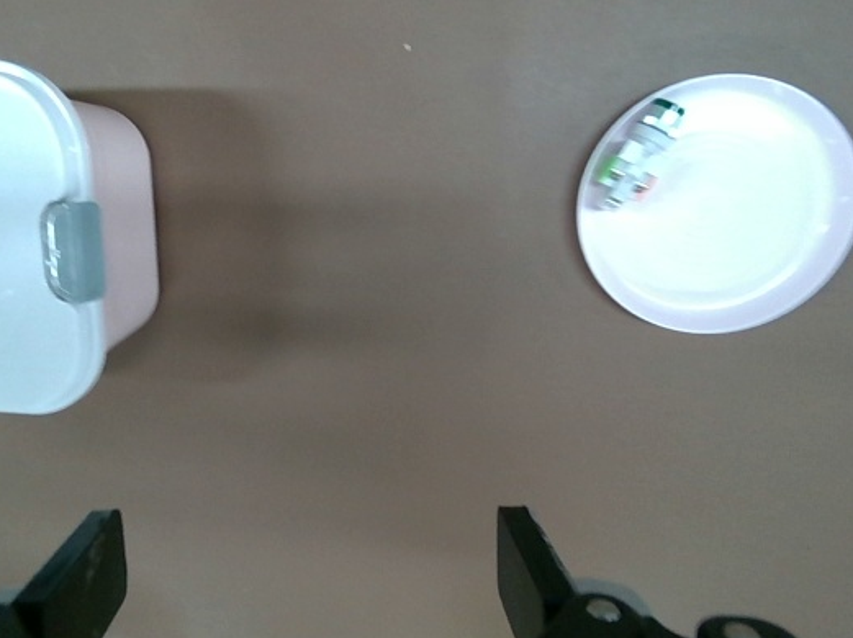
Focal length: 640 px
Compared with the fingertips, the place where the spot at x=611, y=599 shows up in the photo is lower.
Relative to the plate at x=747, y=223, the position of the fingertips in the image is lower.
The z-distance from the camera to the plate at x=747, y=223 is 45.8cm.
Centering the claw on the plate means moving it 30.1cm to the right and 7.4cm up.
